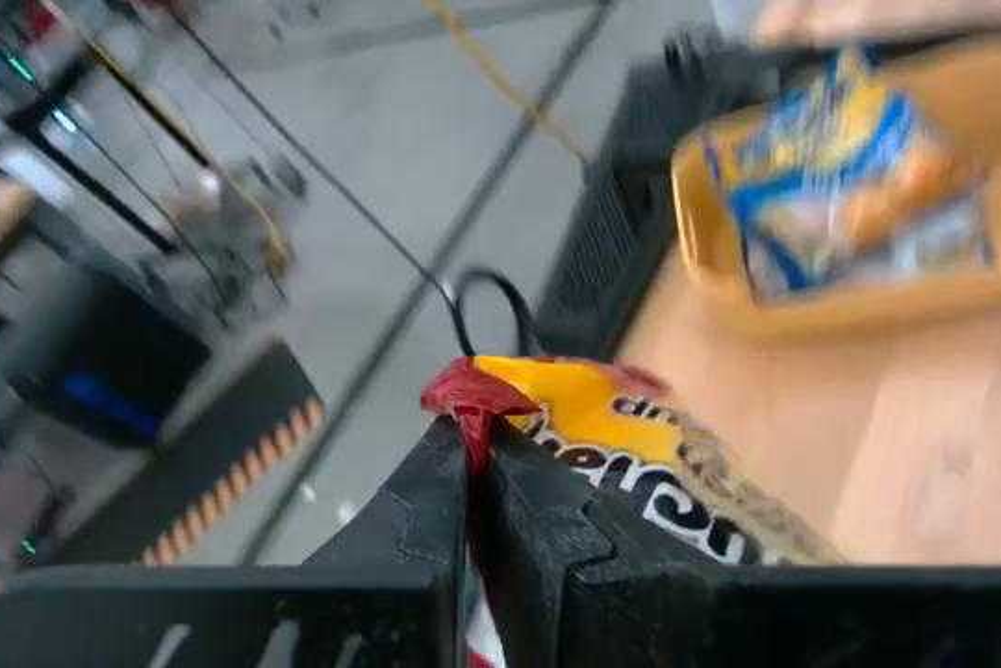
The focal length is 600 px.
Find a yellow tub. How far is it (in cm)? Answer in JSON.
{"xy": [959, 77], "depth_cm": 34.0}
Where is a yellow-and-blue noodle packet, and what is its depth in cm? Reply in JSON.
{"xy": [848, 184], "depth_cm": 32.9}
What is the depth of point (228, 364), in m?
2.264
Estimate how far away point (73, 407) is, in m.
1.967
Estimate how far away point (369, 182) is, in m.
2.439
